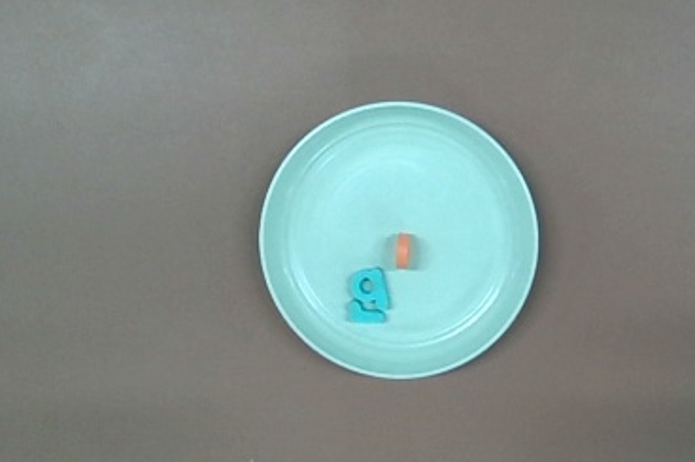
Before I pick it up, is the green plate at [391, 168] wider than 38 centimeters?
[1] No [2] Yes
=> 1
